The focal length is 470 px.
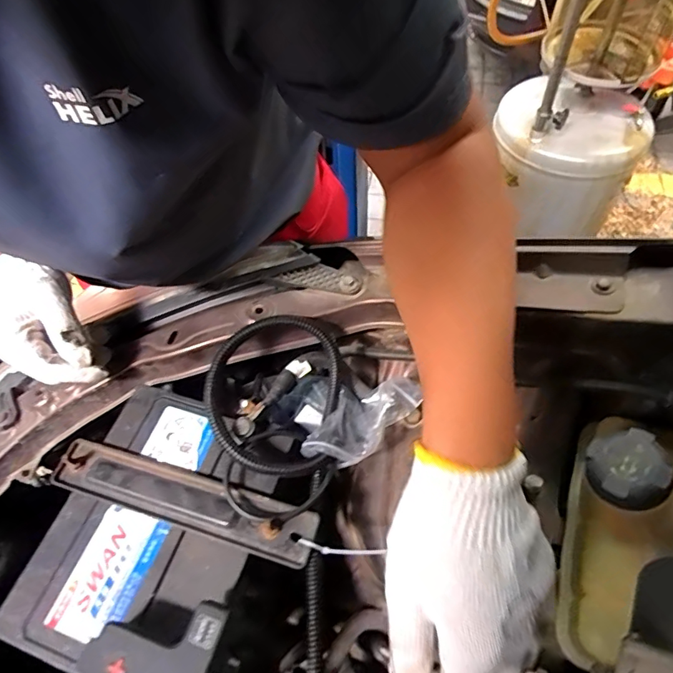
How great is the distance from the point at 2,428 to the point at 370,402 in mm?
373

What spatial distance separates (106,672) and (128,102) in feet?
1.097

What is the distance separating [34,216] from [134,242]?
56mm

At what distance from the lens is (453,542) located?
9.90 inches

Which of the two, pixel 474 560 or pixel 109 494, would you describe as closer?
pixel 474 560

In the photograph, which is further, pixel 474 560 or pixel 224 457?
pixel 224 457

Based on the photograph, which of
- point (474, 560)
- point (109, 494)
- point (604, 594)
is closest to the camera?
point (474, 560)

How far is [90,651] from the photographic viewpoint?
309 mm

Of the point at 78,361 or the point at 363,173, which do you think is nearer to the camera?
the point at 78,361

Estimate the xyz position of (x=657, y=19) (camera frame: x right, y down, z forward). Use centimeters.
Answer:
(72.2, -71.5, 106.3)

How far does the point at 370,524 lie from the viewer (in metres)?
0.430

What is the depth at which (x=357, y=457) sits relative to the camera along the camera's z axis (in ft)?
1.309

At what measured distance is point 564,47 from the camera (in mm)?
986

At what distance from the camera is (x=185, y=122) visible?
0.247 metres

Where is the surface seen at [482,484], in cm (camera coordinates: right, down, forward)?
(7.8, 7.9, 25.2)

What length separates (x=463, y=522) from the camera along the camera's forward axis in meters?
0.251

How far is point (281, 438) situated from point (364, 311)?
0.139 meters

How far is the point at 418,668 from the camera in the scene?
0.883 ft

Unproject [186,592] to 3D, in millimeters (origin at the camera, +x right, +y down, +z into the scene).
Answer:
(-111, 189, 349)

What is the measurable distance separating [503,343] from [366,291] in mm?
182

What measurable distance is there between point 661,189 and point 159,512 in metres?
2.370

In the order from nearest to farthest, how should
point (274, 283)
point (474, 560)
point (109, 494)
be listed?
point (474, 560), point (109, 494), point (274, 283)

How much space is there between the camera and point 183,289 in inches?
19.20
